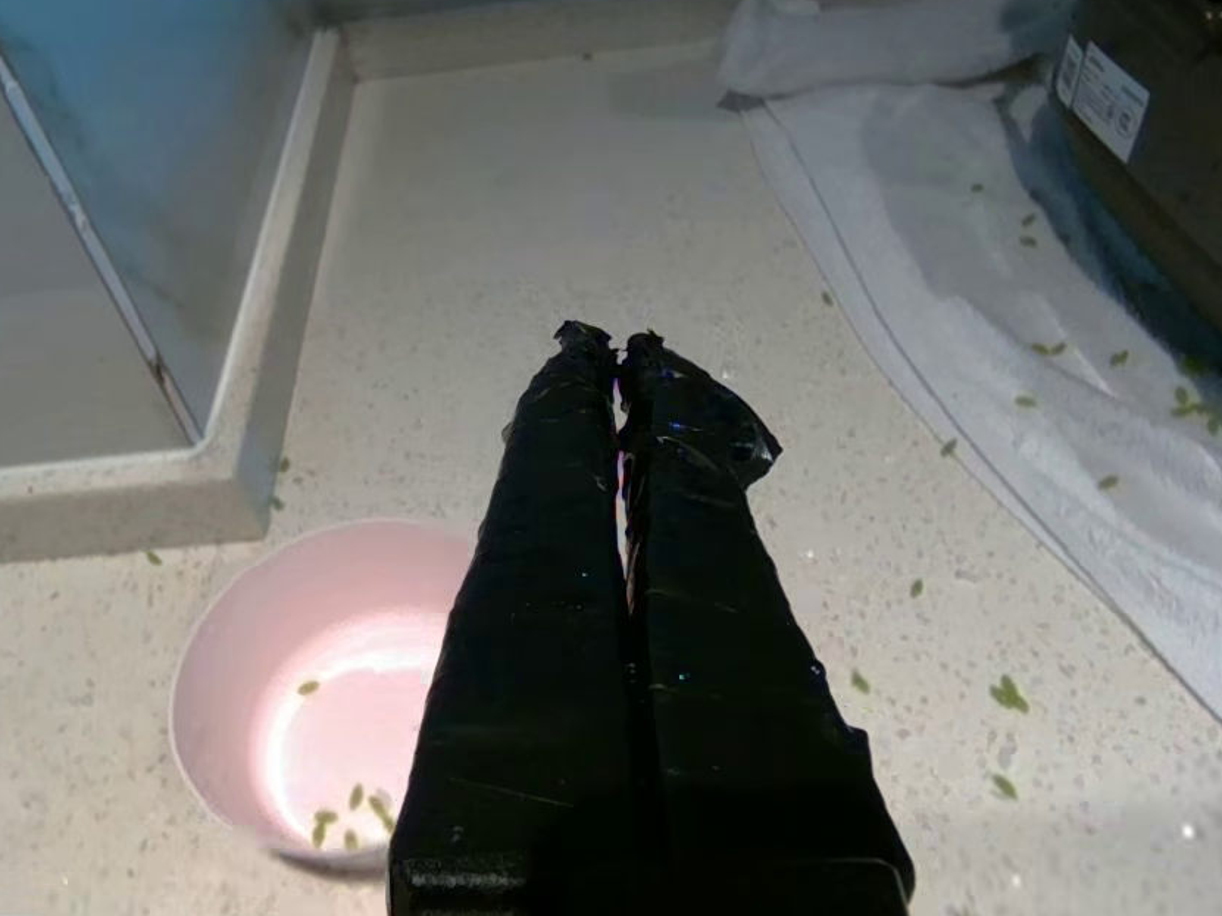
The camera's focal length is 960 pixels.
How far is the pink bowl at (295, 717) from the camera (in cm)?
32.1
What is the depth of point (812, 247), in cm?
49.0
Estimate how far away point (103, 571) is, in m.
0.39
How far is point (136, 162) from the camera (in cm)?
34.6
